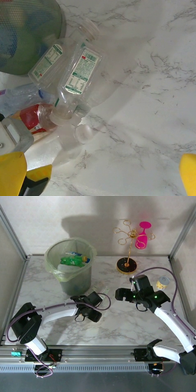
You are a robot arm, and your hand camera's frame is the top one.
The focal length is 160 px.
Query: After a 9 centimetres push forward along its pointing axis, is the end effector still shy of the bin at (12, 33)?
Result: Yes.
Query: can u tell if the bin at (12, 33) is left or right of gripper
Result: Left.
